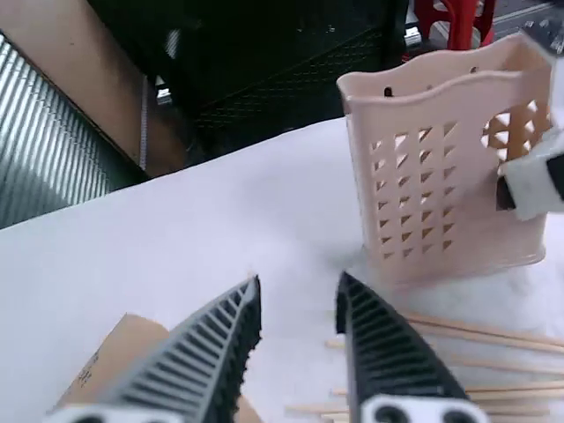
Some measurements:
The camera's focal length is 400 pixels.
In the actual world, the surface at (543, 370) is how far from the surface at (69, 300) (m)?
0.452 m
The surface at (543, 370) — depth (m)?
0.280 m
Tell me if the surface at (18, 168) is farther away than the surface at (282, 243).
Yes
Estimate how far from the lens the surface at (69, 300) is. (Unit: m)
0.444 m
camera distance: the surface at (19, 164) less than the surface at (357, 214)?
No
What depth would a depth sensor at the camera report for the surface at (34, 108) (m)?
0.862 m
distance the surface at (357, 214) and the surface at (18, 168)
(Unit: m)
0.712 m
